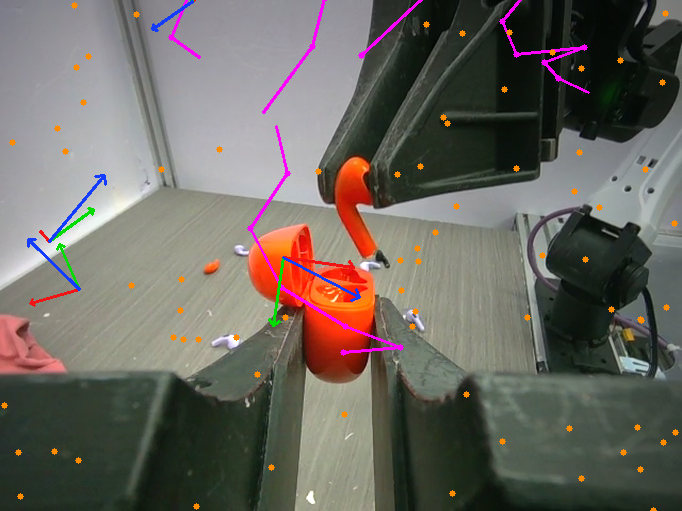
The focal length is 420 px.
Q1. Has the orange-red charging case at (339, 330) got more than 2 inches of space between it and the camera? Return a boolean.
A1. True

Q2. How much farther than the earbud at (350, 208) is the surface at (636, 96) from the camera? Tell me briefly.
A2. The surface at (636, 96) is 4.4 inches farther back.

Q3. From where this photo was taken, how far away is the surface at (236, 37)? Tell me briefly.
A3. 28.3 inches or so.

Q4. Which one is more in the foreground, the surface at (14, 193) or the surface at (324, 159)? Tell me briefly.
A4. Pretty sure it's the surface at (324, 159).

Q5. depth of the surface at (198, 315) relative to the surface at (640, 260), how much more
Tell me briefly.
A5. by 4.9 inches

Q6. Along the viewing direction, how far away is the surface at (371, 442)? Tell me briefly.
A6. Looks like 15.0 inches.

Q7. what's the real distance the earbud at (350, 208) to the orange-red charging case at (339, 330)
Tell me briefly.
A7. I get 1.5 inches.

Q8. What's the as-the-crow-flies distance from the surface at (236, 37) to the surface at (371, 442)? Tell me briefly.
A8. approx 26.7 inches

